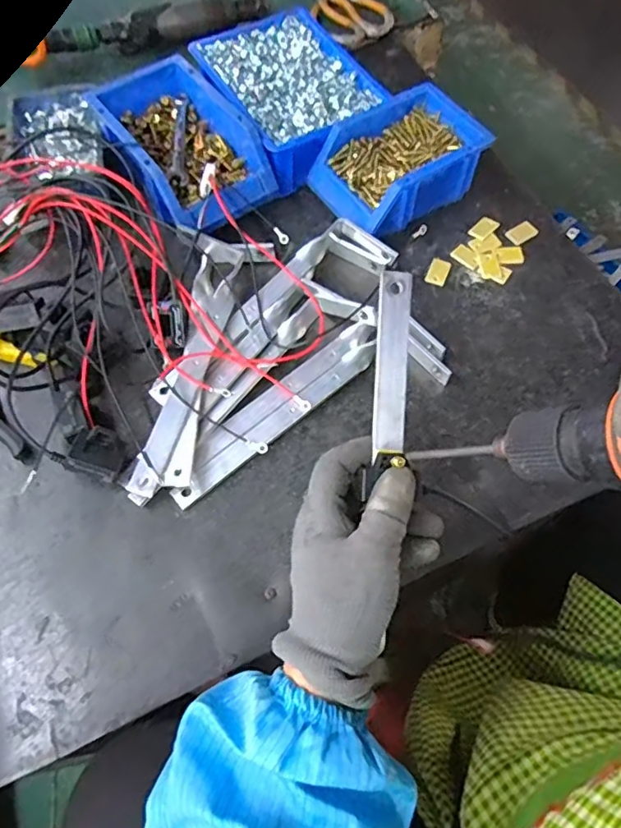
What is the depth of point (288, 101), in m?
0.579
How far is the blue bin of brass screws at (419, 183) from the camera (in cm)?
55.9
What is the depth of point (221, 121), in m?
0.527
